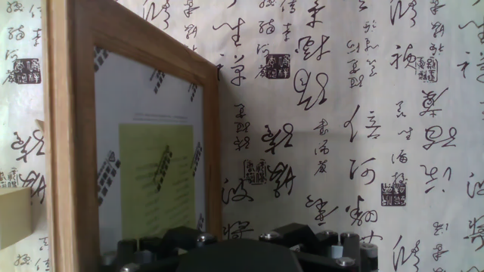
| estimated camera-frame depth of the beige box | 0.399 m |
